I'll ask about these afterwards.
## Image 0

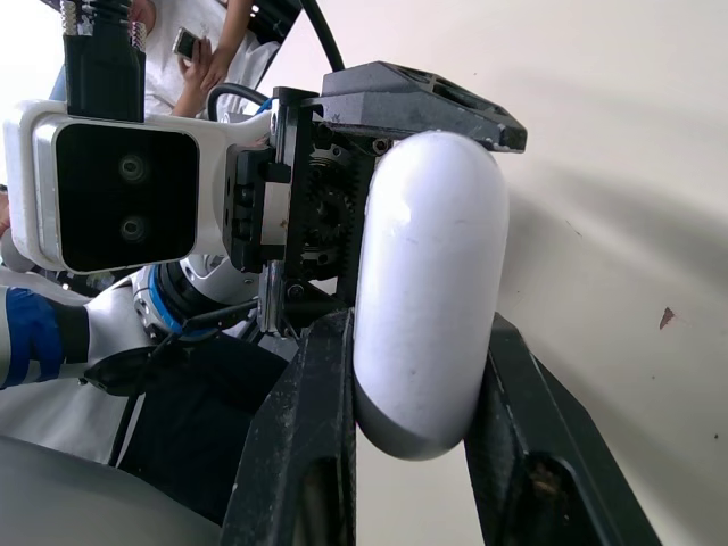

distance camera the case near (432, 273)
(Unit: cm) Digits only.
6.3
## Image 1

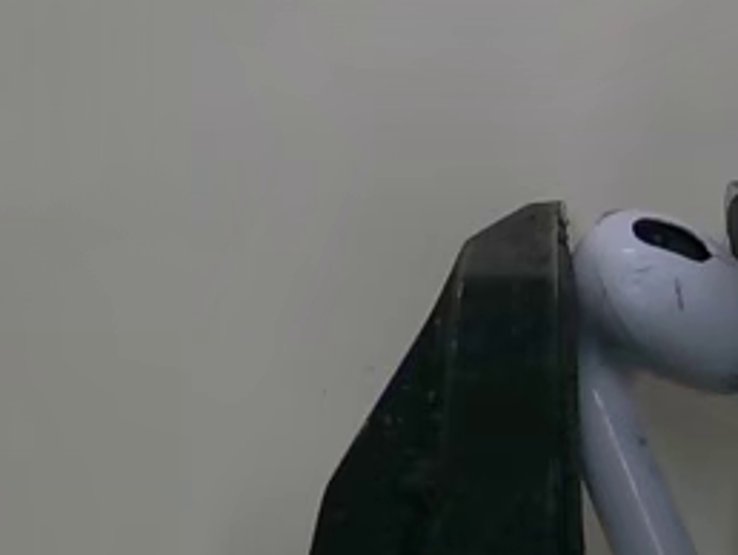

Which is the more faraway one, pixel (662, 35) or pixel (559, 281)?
pixel (662, 35)
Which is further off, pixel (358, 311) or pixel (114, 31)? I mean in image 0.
pixel (114, 31)
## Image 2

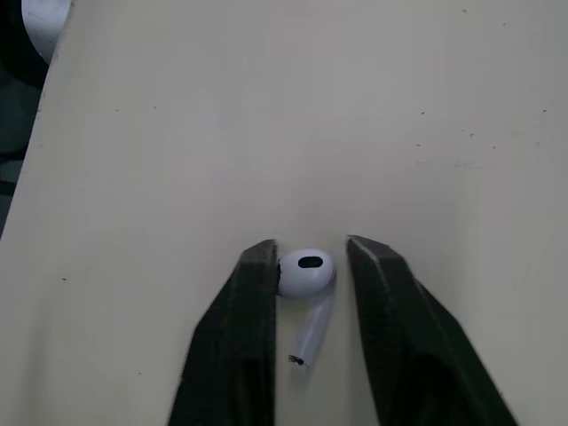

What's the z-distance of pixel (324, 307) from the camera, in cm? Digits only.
9.8
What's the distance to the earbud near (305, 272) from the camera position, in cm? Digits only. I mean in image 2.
9.5
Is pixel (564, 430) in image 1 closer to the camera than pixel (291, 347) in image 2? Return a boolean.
True
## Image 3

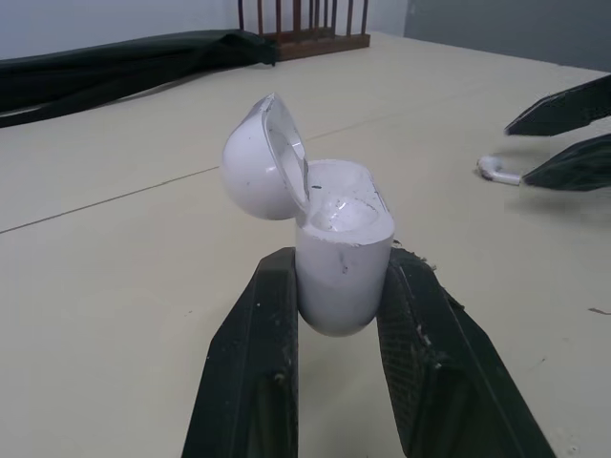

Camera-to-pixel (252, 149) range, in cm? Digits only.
6.6
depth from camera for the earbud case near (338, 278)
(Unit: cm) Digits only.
7.5
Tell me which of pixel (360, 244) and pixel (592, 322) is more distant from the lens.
pixel (592, 322)
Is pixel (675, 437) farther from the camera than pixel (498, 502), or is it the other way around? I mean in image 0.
pixel (675, 437)
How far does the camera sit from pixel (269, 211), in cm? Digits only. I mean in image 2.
10.7
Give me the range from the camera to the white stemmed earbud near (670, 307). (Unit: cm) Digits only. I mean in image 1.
8.7
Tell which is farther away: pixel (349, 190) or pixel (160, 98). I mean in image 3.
pixel (160, 98)
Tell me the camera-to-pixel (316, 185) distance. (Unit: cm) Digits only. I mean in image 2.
10.7
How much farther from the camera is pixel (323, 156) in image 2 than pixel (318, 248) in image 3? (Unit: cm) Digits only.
3.5
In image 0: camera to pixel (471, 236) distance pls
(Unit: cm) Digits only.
6.3
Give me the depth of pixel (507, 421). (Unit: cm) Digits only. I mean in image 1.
7.0
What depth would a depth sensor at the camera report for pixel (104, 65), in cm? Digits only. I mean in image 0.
12.2
